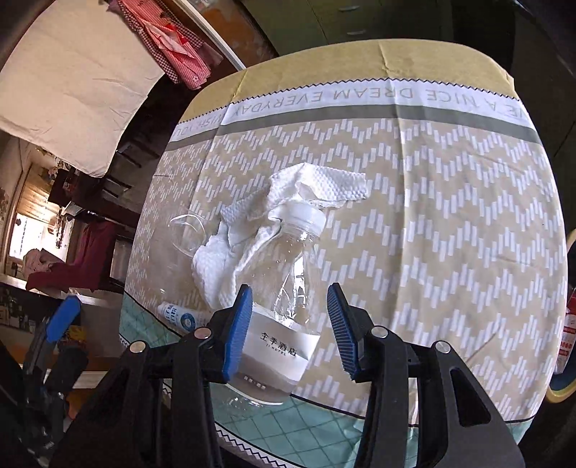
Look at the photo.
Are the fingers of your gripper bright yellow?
No, they're black with blue tips.
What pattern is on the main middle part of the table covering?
It has a repeating pattern of small, light, slanted marks on a beige-grey background.
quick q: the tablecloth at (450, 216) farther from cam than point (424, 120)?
nope
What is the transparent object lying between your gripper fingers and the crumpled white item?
It is a clear plastic bottle with a white cap.
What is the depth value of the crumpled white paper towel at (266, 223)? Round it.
17 centimeters
